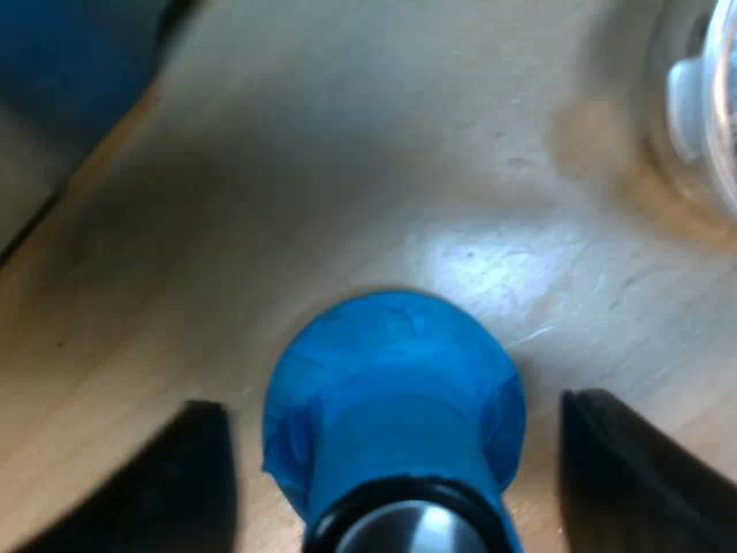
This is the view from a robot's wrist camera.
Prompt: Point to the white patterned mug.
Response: not in this picture

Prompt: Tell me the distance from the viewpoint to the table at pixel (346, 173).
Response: 0.139 metres

